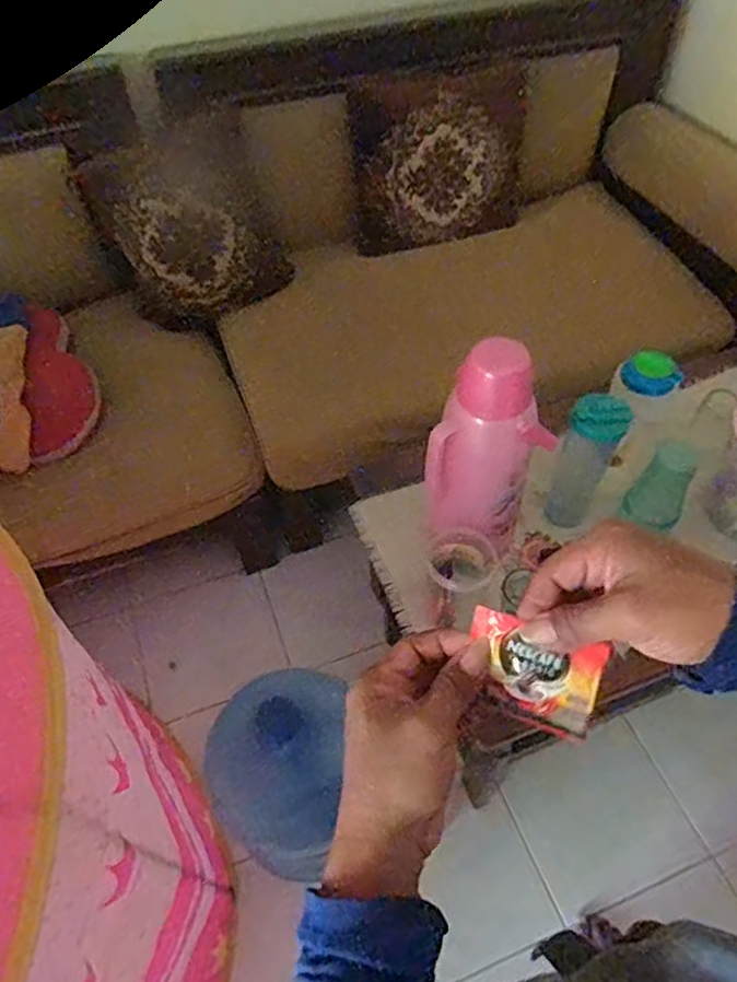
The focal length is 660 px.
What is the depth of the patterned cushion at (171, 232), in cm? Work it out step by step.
Edge pixels: (162, 124), (246, 307)
Actual size ≈ 42.4 cm
Size in the image = √((246 − 162)² + (307 − 124)²) = 201 px
Depth = focal length × actual size ÷ size in the image = 660 × 42.4 ÷ 201 = 139.2 cm
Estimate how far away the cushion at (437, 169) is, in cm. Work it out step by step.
Edge pixels: (437, 72), (437, 244)
Actual size ≈ 38.2 cm
Size in the image = 244 − 72 = 172 px
Depth = focal length × actual size ÷ size in the image = 660 × 38.2 ÷ 172 = 146.6 cm
